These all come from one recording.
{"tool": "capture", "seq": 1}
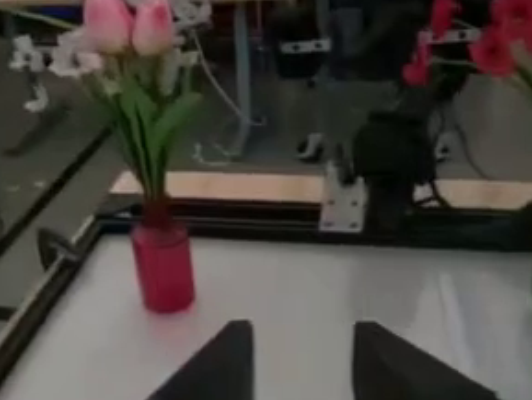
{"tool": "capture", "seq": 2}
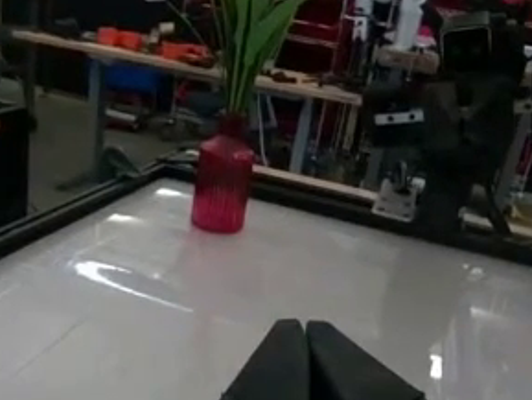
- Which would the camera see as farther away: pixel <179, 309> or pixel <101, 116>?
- pixel <101, 116>
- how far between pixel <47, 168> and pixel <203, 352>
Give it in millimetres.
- 3346 mm
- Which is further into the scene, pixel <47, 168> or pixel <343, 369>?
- pixel <47, 168>
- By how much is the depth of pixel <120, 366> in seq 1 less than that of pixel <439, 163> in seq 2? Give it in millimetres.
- 155 mm
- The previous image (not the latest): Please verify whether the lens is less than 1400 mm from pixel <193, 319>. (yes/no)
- yes
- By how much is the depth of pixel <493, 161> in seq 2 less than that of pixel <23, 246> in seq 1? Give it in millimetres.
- 1646 mm
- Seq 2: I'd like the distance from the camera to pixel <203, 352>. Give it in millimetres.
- 419 mm
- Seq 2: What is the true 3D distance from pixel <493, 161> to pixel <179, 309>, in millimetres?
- 418 mm
